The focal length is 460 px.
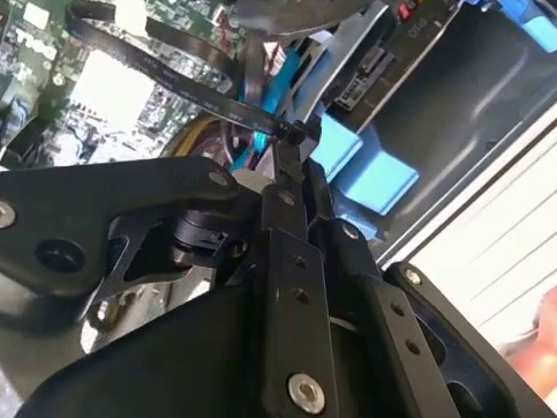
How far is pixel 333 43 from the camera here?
198 mm

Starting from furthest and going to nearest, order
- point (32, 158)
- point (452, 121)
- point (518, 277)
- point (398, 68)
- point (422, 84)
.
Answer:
point (518, 277), point (32, 158), point (422, 84), point (452, 121), point (398, 68)

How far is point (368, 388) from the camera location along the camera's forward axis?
0.081m

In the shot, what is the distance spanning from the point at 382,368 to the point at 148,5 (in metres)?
0.269

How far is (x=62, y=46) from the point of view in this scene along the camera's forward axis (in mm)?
292

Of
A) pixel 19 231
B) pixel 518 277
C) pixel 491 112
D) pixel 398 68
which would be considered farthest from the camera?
pixel 518 277

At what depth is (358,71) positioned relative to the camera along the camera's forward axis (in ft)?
0.566

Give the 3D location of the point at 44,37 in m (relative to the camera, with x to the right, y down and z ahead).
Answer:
(-0.152, -0.111, 0.289)

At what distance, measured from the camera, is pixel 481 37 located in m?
0.226

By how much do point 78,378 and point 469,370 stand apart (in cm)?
7.7

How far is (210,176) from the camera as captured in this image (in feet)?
0.359

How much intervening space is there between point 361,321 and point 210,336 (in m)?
0.033

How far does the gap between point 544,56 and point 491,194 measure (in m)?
0.234

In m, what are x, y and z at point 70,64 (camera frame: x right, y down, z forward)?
(-0.139, -0.097, 0.299)

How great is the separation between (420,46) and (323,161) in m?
0.058

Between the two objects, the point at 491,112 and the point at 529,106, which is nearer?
the point at 529,106

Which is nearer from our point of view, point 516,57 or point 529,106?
point 529,106

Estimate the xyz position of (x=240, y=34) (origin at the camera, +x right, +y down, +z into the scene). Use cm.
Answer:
(-2.4, -11.2, 28.7)

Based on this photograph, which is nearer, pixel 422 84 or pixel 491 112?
pixel 491 112

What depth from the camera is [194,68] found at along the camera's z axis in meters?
0.302

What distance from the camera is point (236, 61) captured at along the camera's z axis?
11.24 inches

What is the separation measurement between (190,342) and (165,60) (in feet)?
0.858

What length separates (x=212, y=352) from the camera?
73 mm
